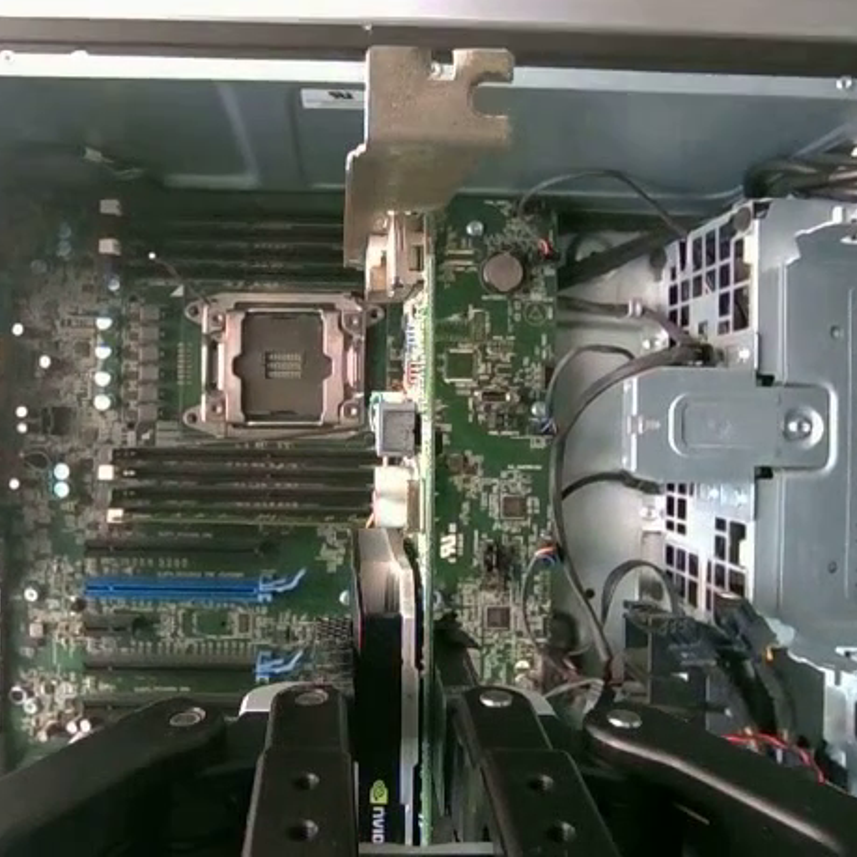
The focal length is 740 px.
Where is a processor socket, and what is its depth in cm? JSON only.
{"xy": [280, 353], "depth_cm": 38.3}
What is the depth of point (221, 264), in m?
0.383
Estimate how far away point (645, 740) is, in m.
0.094
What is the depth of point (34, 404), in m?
0.380
